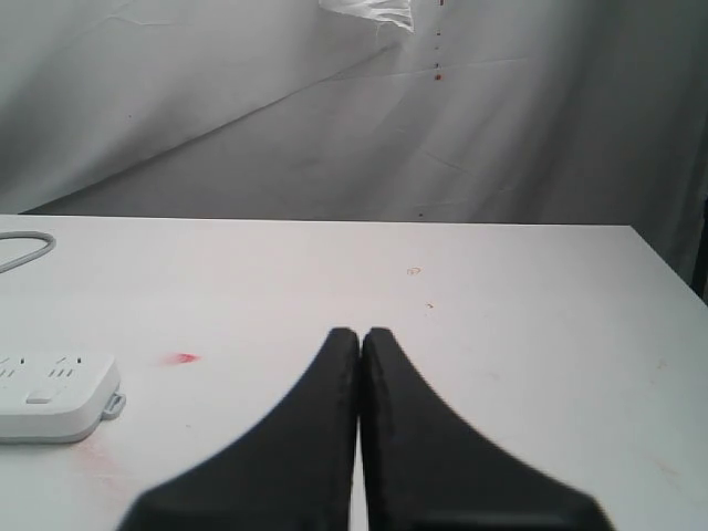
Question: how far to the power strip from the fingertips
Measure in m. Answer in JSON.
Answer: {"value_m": 0.333}

